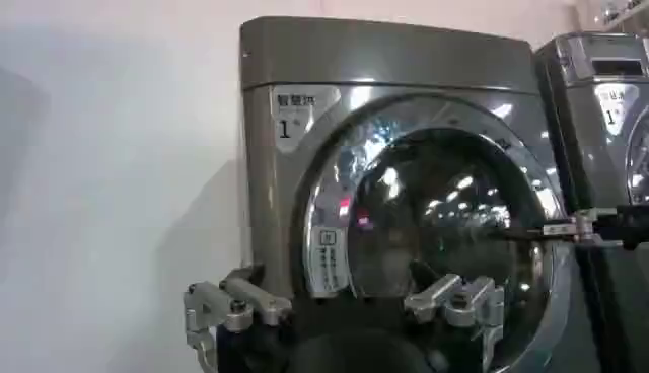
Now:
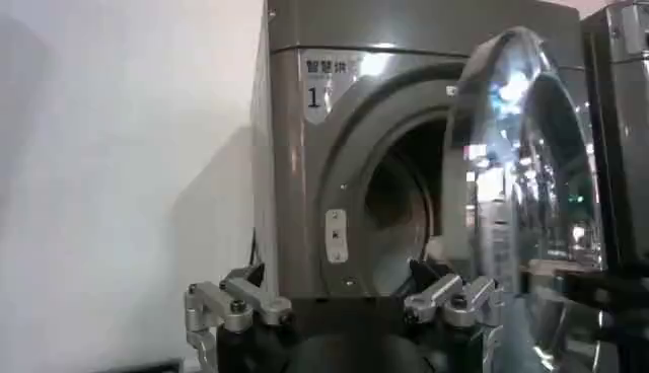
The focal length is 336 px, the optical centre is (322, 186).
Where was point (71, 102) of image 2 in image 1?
[62, 144]
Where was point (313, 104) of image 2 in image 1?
[284, 136]
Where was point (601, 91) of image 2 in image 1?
[559, 112]
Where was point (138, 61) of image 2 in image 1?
[128, 102]
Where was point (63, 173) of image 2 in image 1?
[51, 213]
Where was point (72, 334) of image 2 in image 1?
out of view
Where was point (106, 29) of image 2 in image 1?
[98, 74]
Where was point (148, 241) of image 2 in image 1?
[136, 278]
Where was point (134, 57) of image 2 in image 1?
[124, 99]
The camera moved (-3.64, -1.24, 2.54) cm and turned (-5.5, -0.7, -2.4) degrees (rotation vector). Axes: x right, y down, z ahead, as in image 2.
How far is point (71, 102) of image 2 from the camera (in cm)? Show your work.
Match in image 1: (62, 144)
Lens distortion: small
Without the rotation = (62, 144) rotated by (5.5, 0.7, 2.4) degrees = (67, 100)
Shift in x = 67 - 71 = -4 px, too small to triangulate
Depth by eye ≈ 116.3 cm
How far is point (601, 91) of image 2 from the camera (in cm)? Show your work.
Match in image 1: (559, 112)
Lens distortion: small
Without the rotation = (559, 112) rotated by (5.5, 0.7, 2.4) degrees = (575, 87)
Shift in x = 575 - 601 = -26 px
Pixels from centre = 575 - 322 = 253 px
Depth = (focal length · move right - pixels from centre · move ahead) / shift = (336 · (-3.64) - 253 · 2.54) / (-26) = (-1223.04 - 642.62) / (-26) = -1865.66 / (-26) = 71.8 cm
